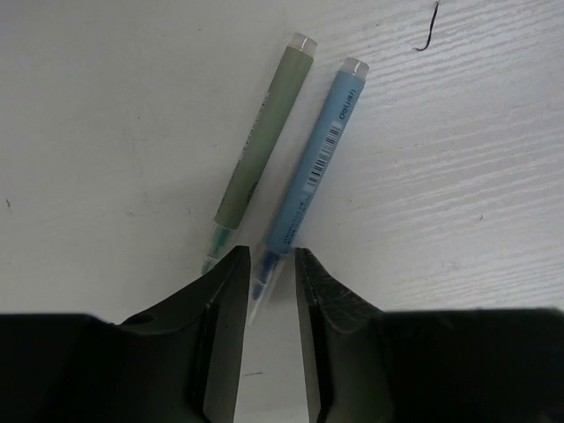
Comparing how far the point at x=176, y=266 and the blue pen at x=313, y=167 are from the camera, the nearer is the blue pen at x=313, y=167.
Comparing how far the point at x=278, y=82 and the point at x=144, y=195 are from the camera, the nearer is the point at x=278, y=82.
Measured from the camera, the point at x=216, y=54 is 5 in away.
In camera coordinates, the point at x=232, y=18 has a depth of 5 in.
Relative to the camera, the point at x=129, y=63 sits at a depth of 6 in.
